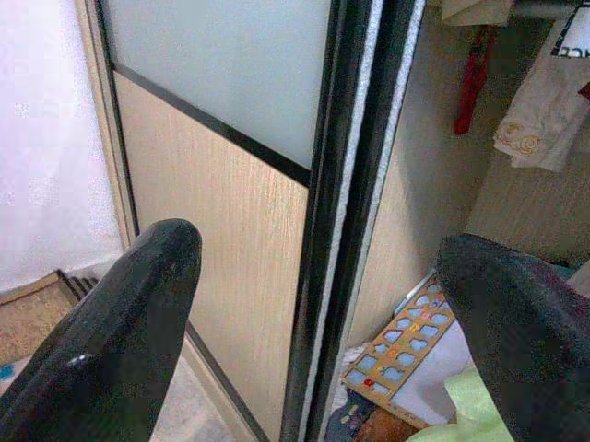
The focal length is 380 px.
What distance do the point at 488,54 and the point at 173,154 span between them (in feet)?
1.792

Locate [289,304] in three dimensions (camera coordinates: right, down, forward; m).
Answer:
(-0.012, 0.115, 0.515)

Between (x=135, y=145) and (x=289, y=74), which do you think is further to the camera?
(x=135, y=145)

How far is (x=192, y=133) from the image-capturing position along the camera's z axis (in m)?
0.614

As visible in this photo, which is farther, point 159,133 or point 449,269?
point 159,133

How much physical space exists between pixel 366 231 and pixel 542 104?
0.293 m

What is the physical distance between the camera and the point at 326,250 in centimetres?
42.6

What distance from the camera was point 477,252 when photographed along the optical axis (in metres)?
0.083

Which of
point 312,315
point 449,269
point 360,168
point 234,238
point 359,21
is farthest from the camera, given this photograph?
point 234,238

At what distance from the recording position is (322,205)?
40.4cm

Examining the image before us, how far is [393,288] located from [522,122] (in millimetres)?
368

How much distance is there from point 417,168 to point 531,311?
0.537 m

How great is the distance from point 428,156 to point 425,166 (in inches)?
0.65

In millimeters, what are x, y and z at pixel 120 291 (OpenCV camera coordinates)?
(-31, 12, 65)

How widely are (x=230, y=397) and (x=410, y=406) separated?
41.1 cm

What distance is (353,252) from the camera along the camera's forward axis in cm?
42.6

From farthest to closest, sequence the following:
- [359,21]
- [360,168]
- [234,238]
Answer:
[234,238]
[360,168]
[359,21]

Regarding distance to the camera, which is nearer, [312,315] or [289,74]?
[289,74]

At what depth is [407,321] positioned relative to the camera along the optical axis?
723 millimetres

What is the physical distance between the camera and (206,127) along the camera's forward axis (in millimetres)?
569

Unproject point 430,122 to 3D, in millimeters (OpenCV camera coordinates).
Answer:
(188, -142, 536)

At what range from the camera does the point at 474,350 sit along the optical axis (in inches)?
3.43

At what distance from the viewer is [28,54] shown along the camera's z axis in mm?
859
